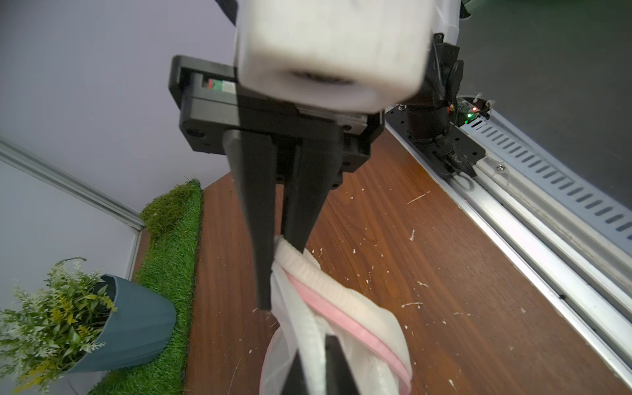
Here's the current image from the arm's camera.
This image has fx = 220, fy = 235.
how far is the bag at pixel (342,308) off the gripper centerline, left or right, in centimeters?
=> 1.1 cm to the right
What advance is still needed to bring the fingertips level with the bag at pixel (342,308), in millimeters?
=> 7 mm
